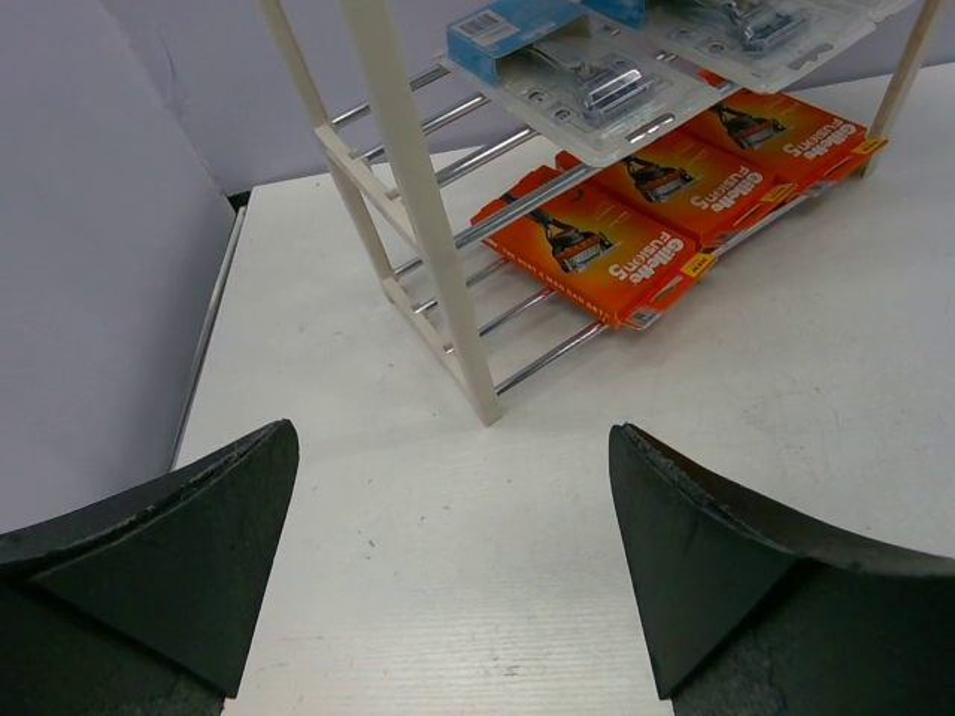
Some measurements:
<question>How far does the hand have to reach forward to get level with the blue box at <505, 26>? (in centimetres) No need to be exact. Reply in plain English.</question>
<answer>The approach-axis offset between the TCP and the blue box at <505, 26> is 36 centimetres.</answer>
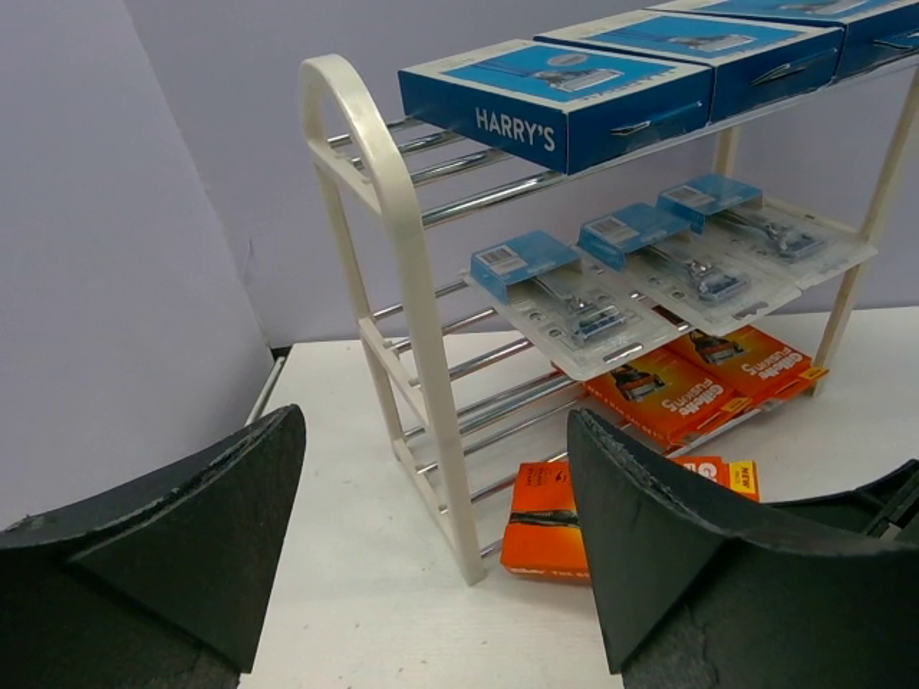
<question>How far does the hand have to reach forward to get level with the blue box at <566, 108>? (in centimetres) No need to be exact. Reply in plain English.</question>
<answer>The approach-axis offset between the TCP and the blue box at <566, 108> is 20 centimetres.</answer>
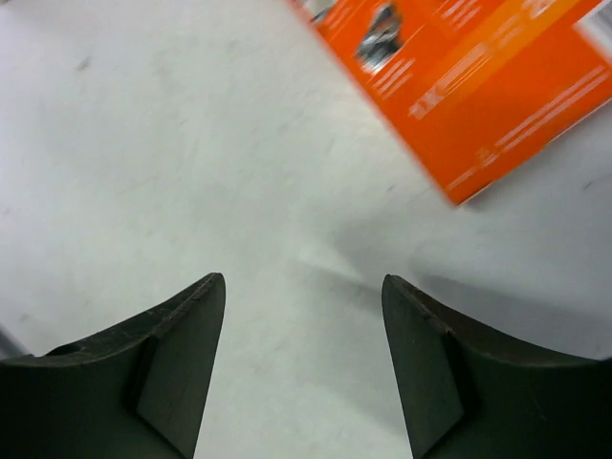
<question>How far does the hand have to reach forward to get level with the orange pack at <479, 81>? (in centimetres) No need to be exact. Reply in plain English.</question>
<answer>The approach-axis offset between the TCP and the orange pack at <479, 81> is 3 centimetres.</answer>
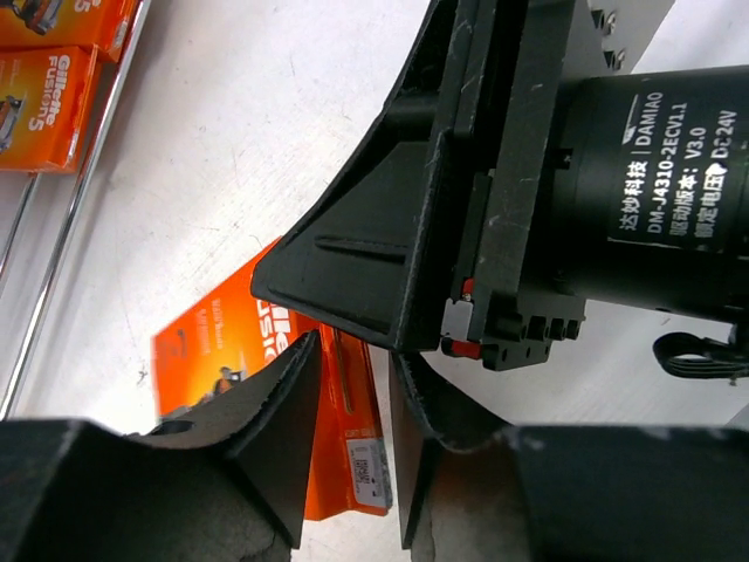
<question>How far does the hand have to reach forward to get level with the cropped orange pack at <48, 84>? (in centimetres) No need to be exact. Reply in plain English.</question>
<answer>The approach-axis offset between the TCP and the cropped orange pack at <48, 84> is 27 centimetres.</answer>
